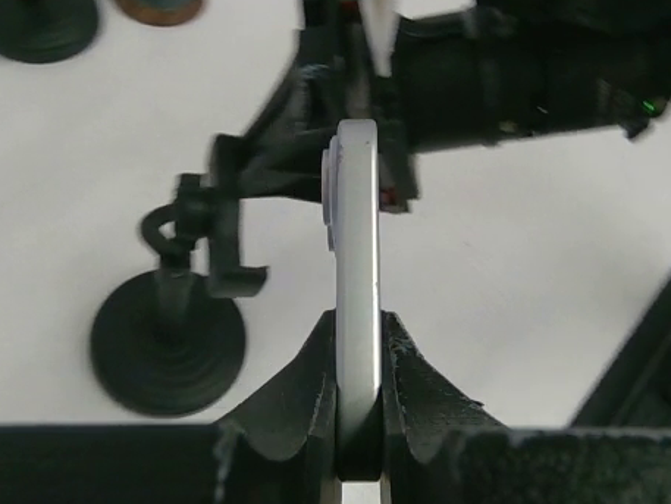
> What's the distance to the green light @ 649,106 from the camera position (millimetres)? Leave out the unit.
215
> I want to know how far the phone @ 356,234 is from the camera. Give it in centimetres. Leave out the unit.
10.9
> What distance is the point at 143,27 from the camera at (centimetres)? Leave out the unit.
56.8
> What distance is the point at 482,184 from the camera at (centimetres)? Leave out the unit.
57.3
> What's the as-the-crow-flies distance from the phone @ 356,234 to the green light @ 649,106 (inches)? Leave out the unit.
6.6
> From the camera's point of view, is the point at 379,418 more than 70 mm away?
yep
